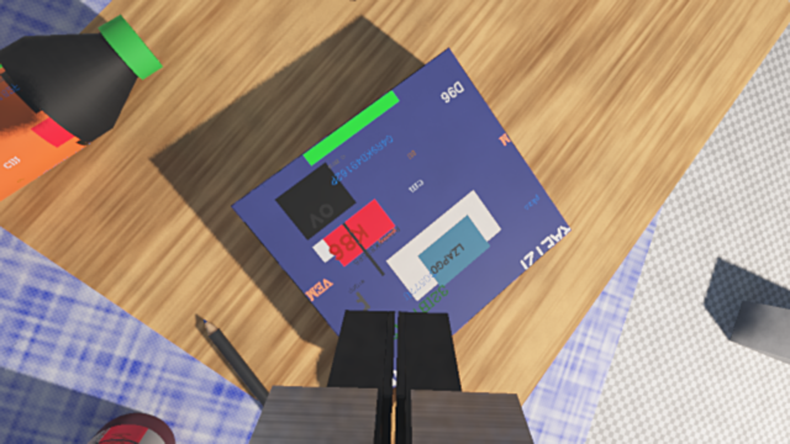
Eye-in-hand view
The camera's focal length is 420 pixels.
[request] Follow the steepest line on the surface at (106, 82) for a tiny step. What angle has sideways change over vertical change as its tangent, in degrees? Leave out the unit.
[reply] 38
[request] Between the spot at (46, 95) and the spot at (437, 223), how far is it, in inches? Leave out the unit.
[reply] 8.1
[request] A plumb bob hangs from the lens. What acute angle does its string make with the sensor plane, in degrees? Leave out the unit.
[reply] 76
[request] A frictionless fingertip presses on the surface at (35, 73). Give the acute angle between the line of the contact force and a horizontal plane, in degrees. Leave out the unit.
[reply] 90
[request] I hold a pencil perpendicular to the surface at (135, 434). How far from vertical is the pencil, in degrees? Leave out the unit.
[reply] 90
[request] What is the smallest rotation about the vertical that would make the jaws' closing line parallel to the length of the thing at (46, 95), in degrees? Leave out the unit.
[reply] 39
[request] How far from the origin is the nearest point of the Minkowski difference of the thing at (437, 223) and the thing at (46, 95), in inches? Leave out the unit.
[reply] 2.9
